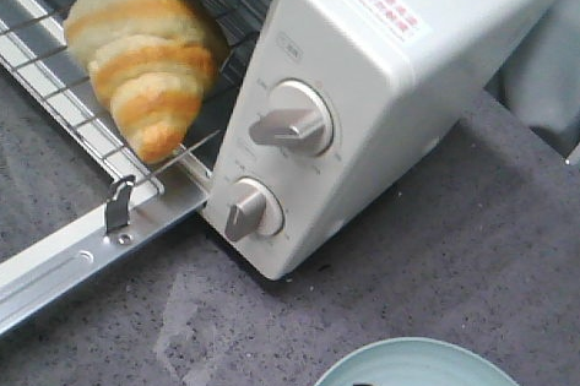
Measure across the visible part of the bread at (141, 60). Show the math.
True size ≈ 7.2 cm
Opposite edges: (95, 92), (207, 17)
Apparent size = √((207 - 95)² + (92 - 17)²) = 135 px
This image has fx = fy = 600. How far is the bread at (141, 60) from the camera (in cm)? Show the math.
Distance from the camera = focal length × true size / apparent size = 600 × 7.2 / 135 = 32.0 cm
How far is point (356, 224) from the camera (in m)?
0.46
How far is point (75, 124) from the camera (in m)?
0.36
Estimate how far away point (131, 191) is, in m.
0.35
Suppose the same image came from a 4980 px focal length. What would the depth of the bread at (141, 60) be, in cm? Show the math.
Distance from the camera = focal length × true size / apparent size = 4980 × 7.2 / 135 = 265.6 cm
